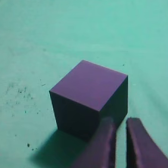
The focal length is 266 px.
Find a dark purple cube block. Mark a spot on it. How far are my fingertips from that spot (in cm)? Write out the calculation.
Where the fingertips would meet: pixel (118, 115), depth ≈ 12.1 cm
Dark purple cube block: pixel (88, 98), depth ≈ 24.0 cm
Ahead = object depth - fingertip depth = 24.0 - 12.1 = 11.9 cm
Right of the fingertips ≈ -2.8 cm
Down from the fingertips ≈ 1.0 cm
Straight-line distance = √(ahead² + right² + down²) = √(11.9² + (-2.8)² + 1.0²) = 12.3 cm
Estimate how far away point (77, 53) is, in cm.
38.8
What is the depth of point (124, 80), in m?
0.261
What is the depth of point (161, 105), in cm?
30.7
